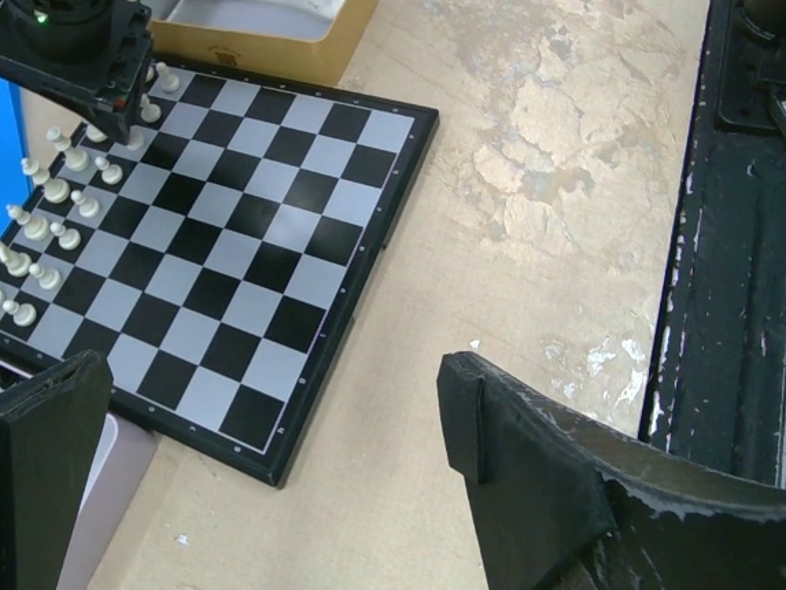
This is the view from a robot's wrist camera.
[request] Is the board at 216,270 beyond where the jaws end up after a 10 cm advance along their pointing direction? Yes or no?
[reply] yes
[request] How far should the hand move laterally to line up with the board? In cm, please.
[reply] Just about 5.7 cm to the left.
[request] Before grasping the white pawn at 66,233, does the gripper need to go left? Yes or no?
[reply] yes
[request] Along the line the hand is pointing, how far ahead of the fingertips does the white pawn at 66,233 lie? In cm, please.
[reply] 23.2 cm forward.
